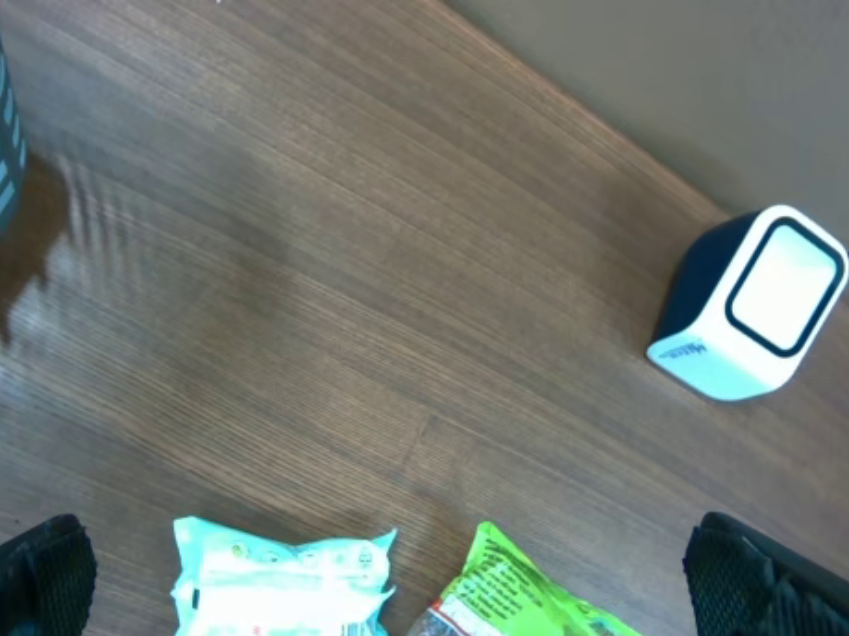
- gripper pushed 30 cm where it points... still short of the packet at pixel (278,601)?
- Nope.
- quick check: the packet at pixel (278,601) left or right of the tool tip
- Left.
